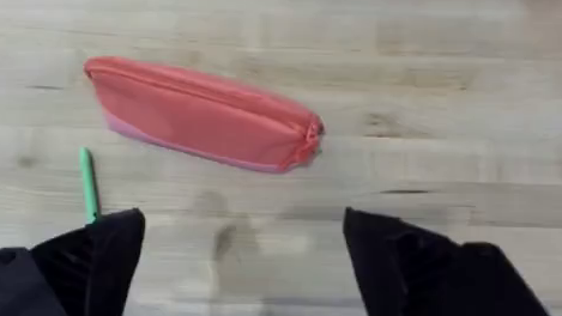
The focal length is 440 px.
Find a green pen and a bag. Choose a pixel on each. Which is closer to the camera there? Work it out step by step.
Green pen: pixel (88, 184), depth ≈ 46.2 cm
Bag: pixel (200, 111), depth ≈ 39.1 cm
Compare the depths: 39.1 < 46.2
Closer: bag
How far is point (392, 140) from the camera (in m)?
0.470
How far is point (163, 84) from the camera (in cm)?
38.4
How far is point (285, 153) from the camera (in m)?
0.417
